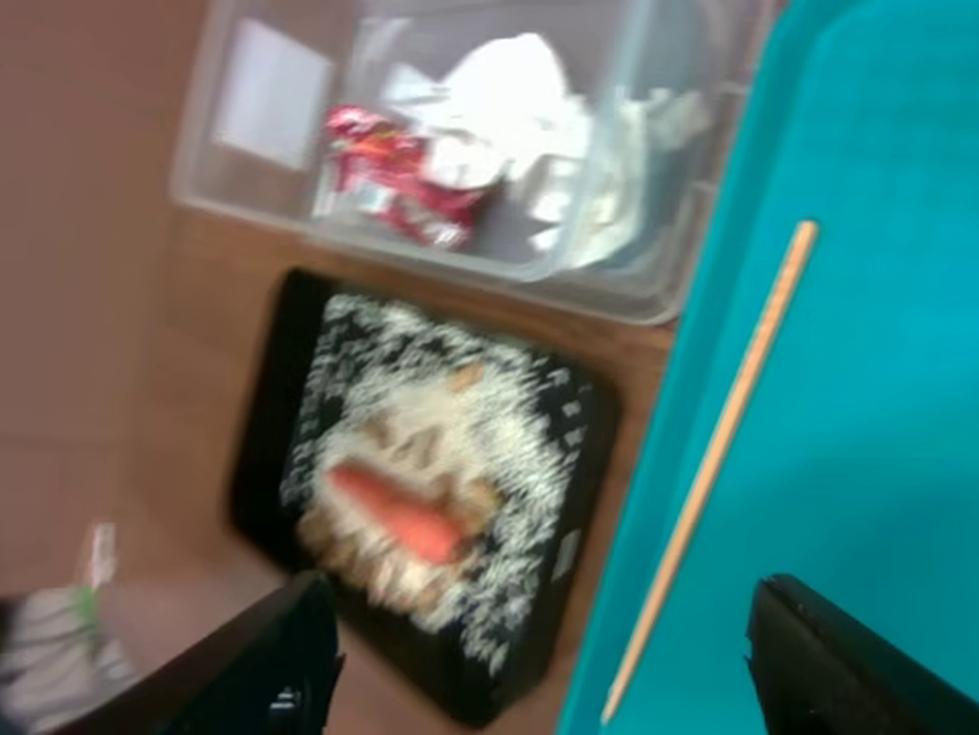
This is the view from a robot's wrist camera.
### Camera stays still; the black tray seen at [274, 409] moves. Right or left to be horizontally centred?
right

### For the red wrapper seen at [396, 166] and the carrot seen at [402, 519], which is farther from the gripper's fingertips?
the red wrapper

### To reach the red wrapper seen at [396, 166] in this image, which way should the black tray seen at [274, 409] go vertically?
up

